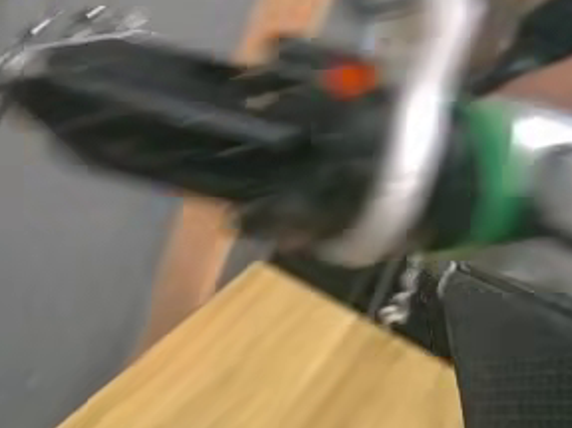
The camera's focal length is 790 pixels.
Compare the depth of the spot at pixel 547,409 and the spot at pixel 297,182; which is closer to the camera?
The spot at pixel 547,409.

Find out if the spot at pixel 549,387 is farther than 5 cm from the camera
Write 1 for yes and 0 for no.
1

In this picture, how far from the camera is the spot at pixel 557,317?
About 8.8 cm.

From this vantage point, how far off is the spot at pixel 557,265?
About 25.4 cm.

Which is further off, the spot at pixel 505,178 or the spot at pixel 377,415?
The spot at pixel 377,415.

